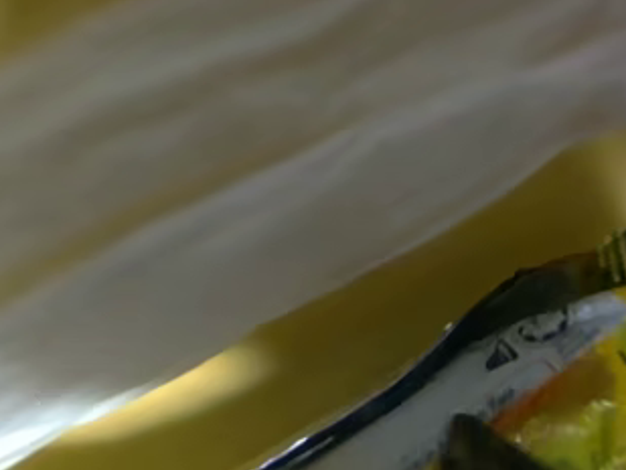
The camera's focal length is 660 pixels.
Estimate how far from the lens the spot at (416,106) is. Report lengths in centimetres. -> In camera coordinates, the spot at (416,106) has a depth of 13.1 cm.
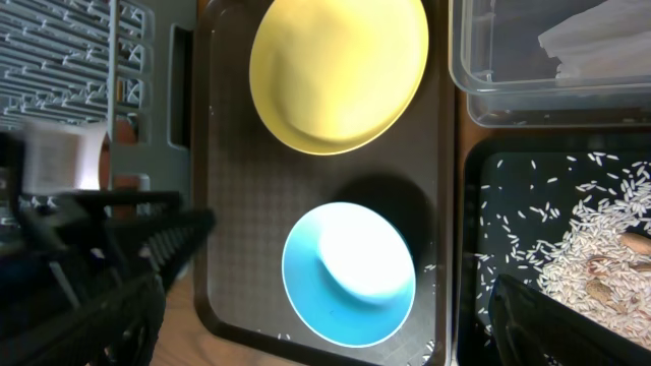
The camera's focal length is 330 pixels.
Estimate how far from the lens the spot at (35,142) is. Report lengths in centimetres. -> In camera coordinates, the spot at (35,142) has a depth of 17.5 cm.
